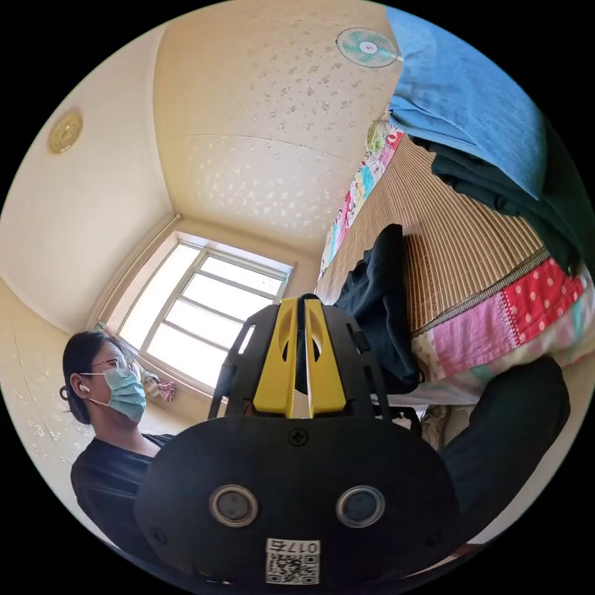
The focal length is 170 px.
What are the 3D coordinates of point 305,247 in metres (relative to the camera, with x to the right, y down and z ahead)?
(0.138, -0.899, 2.647)

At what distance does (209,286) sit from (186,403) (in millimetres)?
1722

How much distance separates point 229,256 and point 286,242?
1.01 metres

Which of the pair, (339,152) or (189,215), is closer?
(339,152)

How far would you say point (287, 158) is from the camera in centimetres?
152.6

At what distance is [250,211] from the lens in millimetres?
2280

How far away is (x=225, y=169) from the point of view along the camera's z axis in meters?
1.73

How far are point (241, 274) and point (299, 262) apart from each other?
3.115 ft

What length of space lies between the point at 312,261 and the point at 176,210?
105.97 inches

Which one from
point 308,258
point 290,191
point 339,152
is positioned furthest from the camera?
point 308,258

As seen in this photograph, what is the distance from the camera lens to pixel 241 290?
2553 mm

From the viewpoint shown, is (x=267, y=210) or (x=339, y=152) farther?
(x=267, y=210)

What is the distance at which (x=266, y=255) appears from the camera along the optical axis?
102.40 inches

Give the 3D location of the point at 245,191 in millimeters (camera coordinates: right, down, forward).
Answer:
(-695, -1534, 2004)

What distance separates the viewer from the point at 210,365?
2.01m

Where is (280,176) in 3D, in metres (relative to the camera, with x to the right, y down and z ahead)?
(-0.195, -1.534, 1.745)

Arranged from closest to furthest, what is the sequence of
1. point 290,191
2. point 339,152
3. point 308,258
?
point 339,152
point 290,191
point 308,258

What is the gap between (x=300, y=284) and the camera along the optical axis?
2472 millimetres

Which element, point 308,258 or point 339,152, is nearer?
point 339,152

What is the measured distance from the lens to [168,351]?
1941 millimetres

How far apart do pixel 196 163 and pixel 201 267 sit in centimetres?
164.9

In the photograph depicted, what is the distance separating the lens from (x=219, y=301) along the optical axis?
2416mm

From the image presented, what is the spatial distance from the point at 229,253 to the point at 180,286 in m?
0.97
